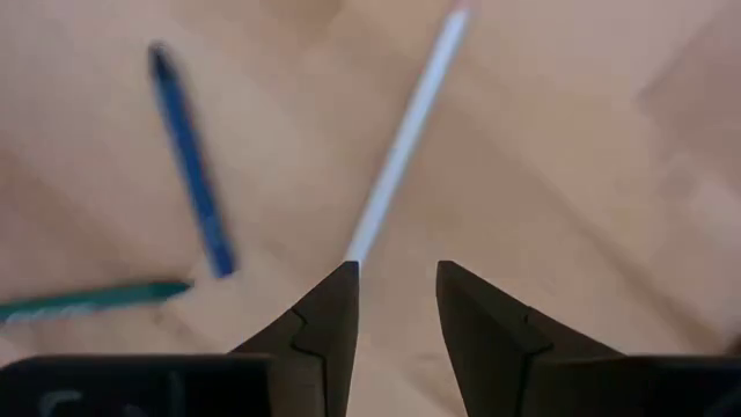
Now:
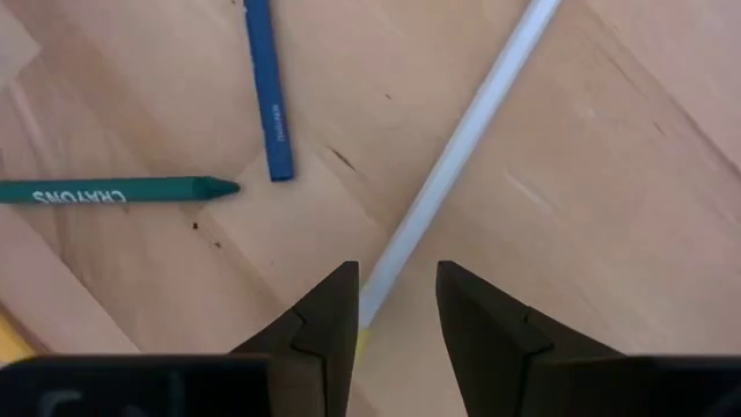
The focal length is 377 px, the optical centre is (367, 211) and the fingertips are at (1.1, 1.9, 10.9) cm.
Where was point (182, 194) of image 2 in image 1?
[142, 298]
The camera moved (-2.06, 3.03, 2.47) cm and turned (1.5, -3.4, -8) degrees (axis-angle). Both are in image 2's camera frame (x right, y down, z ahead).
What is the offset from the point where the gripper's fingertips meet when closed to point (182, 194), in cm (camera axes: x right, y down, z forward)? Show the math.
Match in image 1: (142, 298)
Lens distortion: small
With the camera's turn undone = (142, 298) rotated by (-1.5, 3.4, 8) degrees = (160, 276)
Shift in y = 276 − 194 = 82 px
Pixels from centre = 276 − 211 = 65 px
Depth = (focal length × move down − pixels from centre × move ahead) ÷ shift = (377 × 3.03 − 65 × 2.47) ÷ 82 = (1142.31 − 160.55) ÷ 82 = 981.76 ÷ 82 = 12.0 cm
Right of the camera = (x − centre x) × depth ÷ focal length = (182 − 367) × 12.0 ÷ 377 = -5.9 cm
Down from the camera = (y − centre y) × depth ÷ focal length = (194 − 211) × 12.0 ÷ 377 = -0.5 cm
Offset = (right, down, depth) − fingertips = (-5.9, -0.5, 12.0) − (1.1, 1.9, 10.9) = (-7.0, -2.4, 1.1) cm
Between the fingers? no
